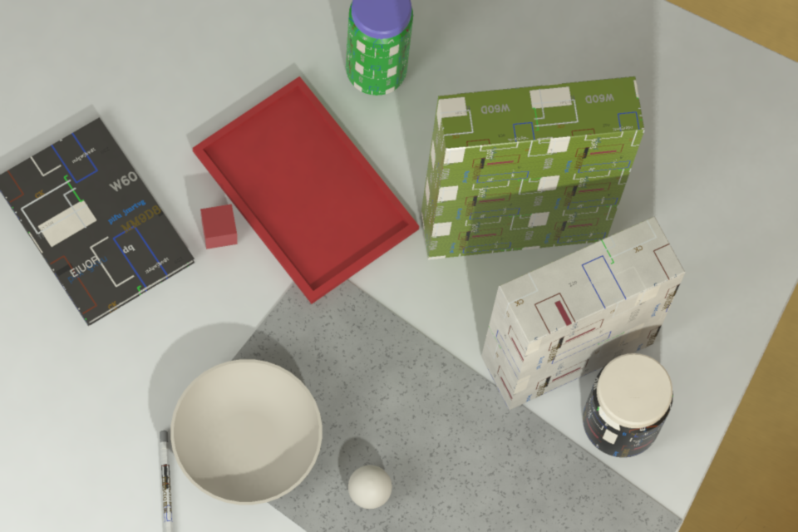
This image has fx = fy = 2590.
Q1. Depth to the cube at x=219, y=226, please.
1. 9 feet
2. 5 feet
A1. 1

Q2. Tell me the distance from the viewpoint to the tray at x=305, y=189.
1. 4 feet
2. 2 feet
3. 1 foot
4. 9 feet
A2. 4

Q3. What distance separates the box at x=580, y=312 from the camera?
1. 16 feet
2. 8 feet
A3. 2

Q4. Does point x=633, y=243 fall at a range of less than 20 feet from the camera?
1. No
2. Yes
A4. 2

